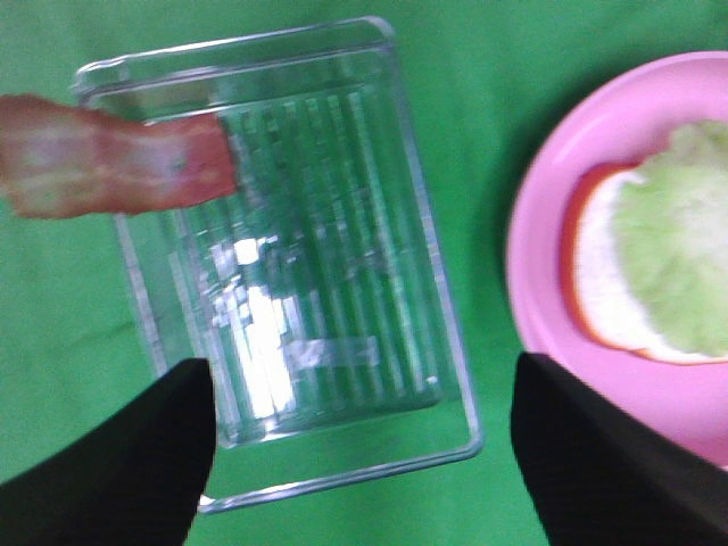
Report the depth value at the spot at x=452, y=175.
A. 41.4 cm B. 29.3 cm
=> B
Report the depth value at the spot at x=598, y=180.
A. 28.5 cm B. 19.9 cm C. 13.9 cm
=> A
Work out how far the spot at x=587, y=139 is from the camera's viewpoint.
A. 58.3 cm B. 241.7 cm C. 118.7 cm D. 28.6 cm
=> D
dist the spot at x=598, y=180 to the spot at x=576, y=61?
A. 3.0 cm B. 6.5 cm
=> B
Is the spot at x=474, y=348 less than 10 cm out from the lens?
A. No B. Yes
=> A
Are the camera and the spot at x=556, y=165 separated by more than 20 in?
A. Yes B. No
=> B
